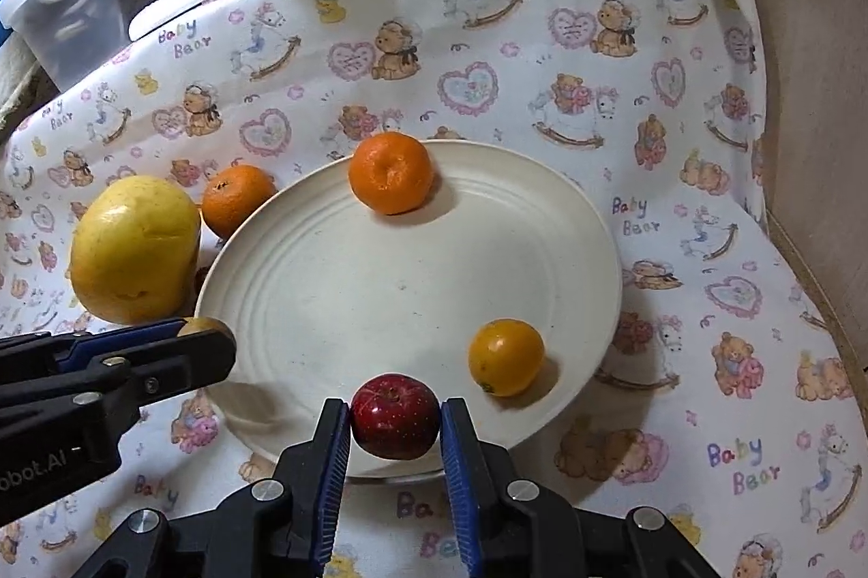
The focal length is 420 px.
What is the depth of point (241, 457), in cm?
16.5
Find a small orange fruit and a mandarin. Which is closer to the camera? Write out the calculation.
Small orange fruit: pixel (505, 357), depth ≈ 13.8 cm
Mandarin: pixel (391, 172), depth ≈ 21.0 cm
Comparison: 13.8 < 21.0
Closer to the camera: small orange fruit
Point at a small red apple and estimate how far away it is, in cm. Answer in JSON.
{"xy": [395, 416], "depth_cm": 11.3}
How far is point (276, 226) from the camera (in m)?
0.235
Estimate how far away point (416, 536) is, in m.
0.131
